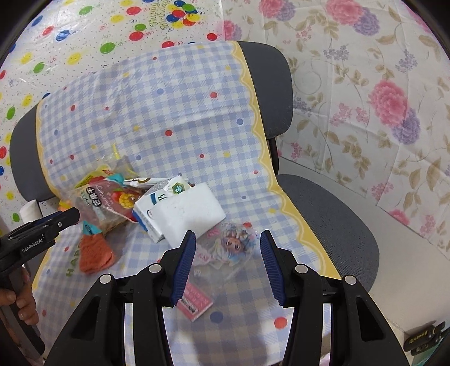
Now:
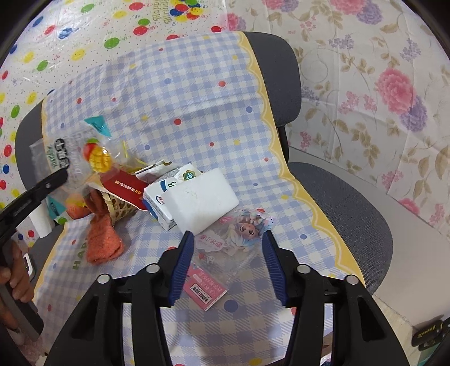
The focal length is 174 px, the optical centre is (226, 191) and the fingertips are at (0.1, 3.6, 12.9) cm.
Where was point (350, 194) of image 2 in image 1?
[337, 208]
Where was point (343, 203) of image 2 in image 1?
[330, 217]
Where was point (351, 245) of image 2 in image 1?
[336, 260]
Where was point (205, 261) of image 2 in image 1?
[192, 274]
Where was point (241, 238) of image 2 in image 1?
[227, 252]
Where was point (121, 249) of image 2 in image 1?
[112, 259]
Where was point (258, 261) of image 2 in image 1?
[243, 275]
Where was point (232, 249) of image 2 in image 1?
[218, 263]
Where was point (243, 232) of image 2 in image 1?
[229, 247]
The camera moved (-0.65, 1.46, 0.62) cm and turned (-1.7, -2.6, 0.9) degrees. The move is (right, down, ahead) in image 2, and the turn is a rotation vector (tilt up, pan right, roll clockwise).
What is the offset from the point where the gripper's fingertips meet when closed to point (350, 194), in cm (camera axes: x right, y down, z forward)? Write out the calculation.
Match in image 1: (337, 208)
Lens distortion: too large to triangulate
Depth: about 26.3 cm
Right of the camera: about 22.8 cm
Down from the camera: about 0.5 cm
From the fingertips = (right, down, depth) - fingertips = (22.8, 0.5, 26.3) - (0.1, 3.6, 12.9) = (22.7, -3.1, 13.4) cm
Between the fingers? no
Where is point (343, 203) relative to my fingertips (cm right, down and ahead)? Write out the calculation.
Match in image 1: (330, 217)
Lens distortion: too large to triangulate
Depth: about 25.1 cm
Right of the camera: about 20.3 cm
Down from the camera: about 1.9 cm
From the fingertips = (right, down, depth) - fingertips = (20.3, 1.9, 25.1) - (0.1, 3.6, 12.9) = (20.2, -1.7, 12.2) cm
Between the fingers? no
